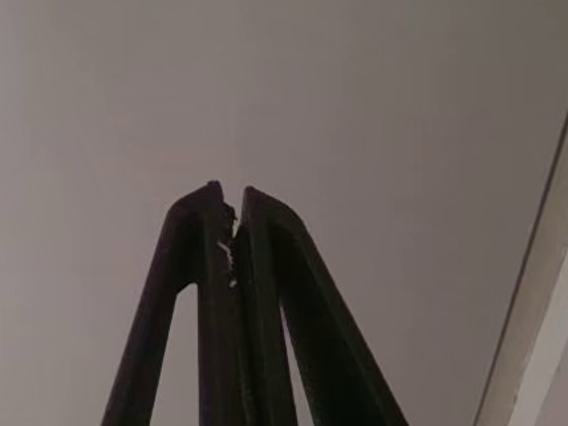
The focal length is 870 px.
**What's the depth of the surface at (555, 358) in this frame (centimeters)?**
70.7

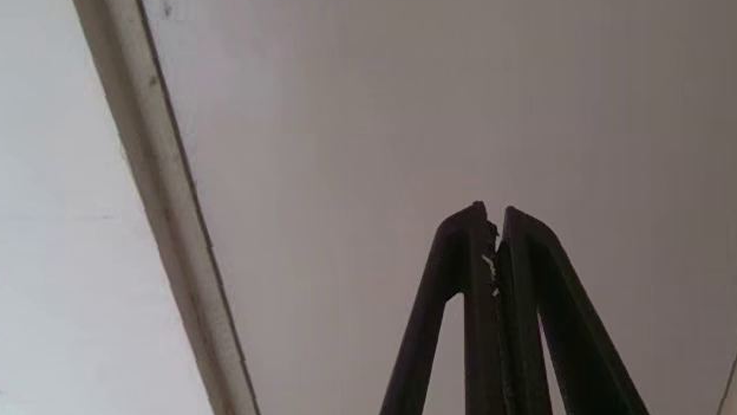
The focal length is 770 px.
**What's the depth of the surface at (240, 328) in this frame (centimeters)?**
74.0

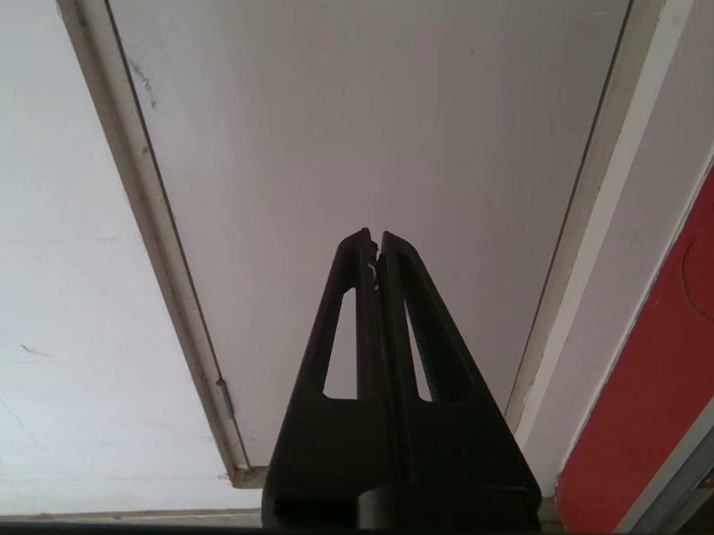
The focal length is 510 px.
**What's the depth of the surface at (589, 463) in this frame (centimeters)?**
88.4

